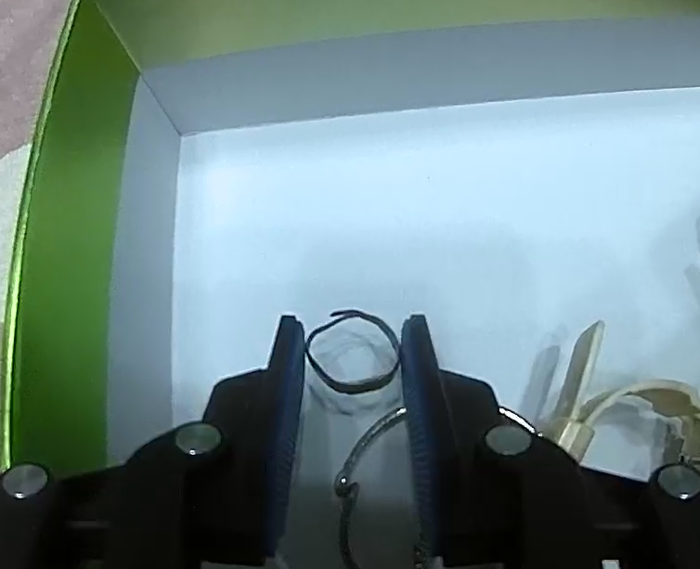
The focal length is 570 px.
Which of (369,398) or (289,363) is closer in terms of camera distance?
(289,363)

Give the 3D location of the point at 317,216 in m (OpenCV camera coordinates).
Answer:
(-0.009, -0.019, 0.162)

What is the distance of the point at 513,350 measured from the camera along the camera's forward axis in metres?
0.148

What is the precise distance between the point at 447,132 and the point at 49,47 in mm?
162

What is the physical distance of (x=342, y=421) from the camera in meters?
0.146

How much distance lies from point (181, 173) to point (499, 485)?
0.133m

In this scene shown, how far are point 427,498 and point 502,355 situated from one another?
0.072m

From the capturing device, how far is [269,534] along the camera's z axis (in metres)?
0.076

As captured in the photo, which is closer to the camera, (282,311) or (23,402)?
(23,402)

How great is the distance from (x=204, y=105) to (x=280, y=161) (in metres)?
0.028

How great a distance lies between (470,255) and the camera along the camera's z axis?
155 millimetres

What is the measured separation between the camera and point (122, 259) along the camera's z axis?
0.128m

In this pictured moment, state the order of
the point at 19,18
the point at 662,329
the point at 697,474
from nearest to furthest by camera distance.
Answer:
the point at 697,474
the point at 662,329
the point at 19,18

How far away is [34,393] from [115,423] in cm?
3.0

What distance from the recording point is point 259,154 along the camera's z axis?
6.63 inches

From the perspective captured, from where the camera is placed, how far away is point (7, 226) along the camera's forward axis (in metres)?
0.174

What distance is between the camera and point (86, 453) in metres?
0.103

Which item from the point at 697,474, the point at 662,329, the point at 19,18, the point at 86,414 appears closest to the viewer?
the point at 697,474

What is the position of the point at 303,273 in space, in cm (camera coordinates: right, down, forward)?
(-1.3, -0.3, 15.8)

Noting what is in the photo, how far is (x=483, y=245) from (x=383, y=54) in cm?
5.9

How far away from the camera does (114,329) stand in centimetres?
12.2

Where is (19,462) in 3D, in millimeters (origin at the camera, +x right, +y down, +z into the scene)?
(-55, 32, 82)

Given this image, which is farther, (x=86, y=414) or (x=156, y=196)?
(x=156, y=196)
